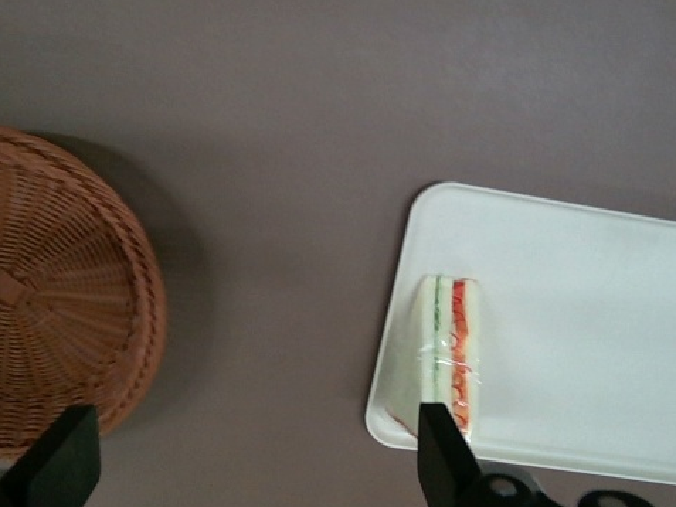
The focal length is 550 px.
What's the depth to the spot at pixel (115,238)?
About 0.467 metres.

What is the distance between the camera and the spot at pixel (458,289)?
About 0.501 metres.

i need the depth for the spot at pixel (671,333)
About 0.531 metres.

